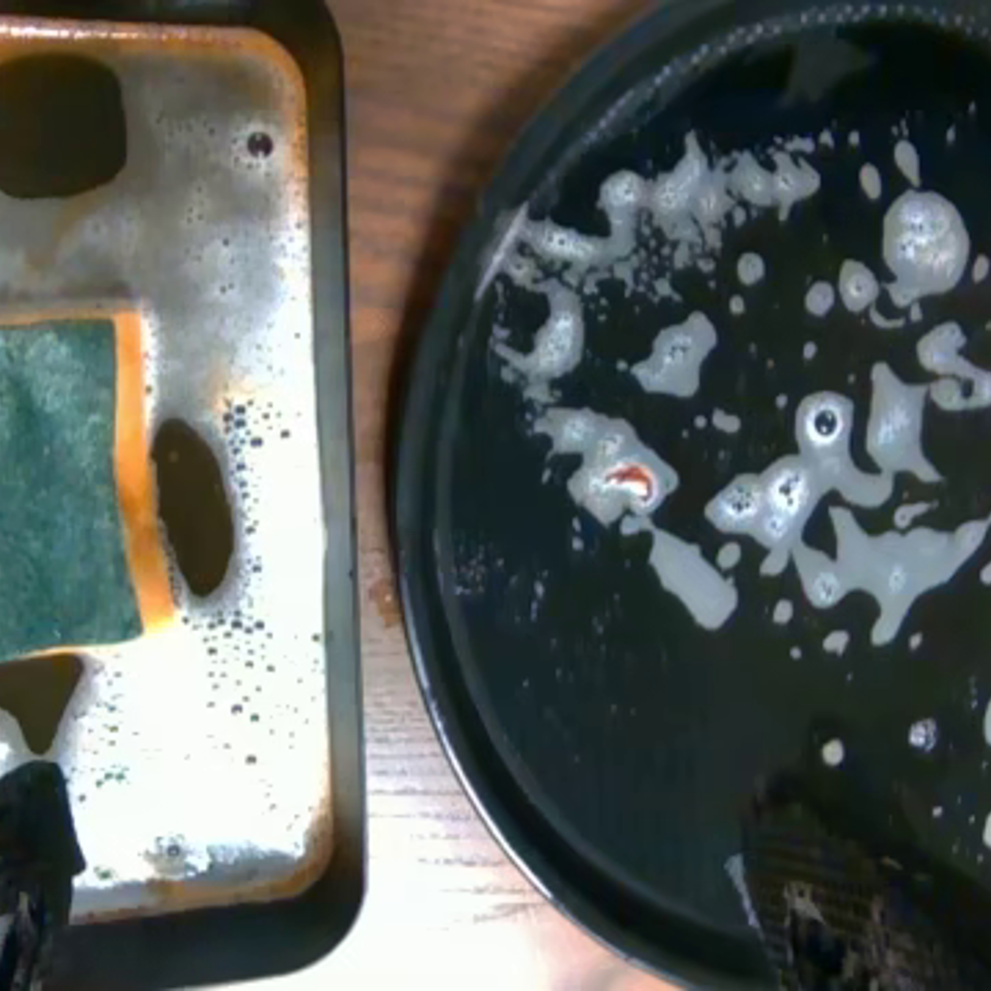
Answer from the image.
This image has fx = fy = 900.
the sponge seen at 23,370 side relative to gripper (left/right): left
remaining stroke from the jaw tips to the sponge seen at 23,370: 14.7 cm
